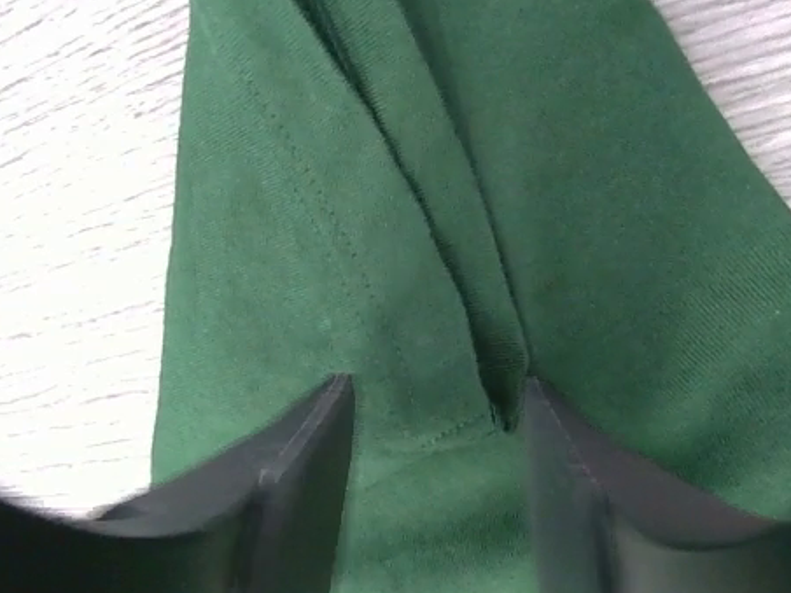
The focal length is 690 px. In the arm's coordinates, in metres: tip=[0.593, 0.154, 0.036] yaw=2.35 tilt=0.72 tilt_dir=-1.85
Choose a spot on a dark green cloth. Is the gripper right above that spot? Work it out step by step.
Dark green cloth: pixel (464, 177)
Where the gripper would land: (437, 385)
Gap right in the image ≈ 0.005 m
Gap up in the image ≈ 0.045 m
Image right, in the arm's axes = (cos(yaw), sin(yaw)) = (cos(2.35), sin(2.35)) = (-0.703, 0.711)
Image up, in the arm's axes = (-sin(yaw), cos(yaw)) = (-0.711, -0.703)
Move = gap right × image right + gap up × image up = 0.005 × (-0.703, 0.711) + 0.045 × (-0.711, -0.703) = (-0.036, -0.028) m
New position = tip + move = (0.593, 0.154) + (-0.036, -0.028) = (0.557, 0.126) m
Distance to move = √((-0.036)² + (-0.028)²) = 0.046 m
Lined up (within 0.02 m)? 0.046 ≥ 0.02, so no
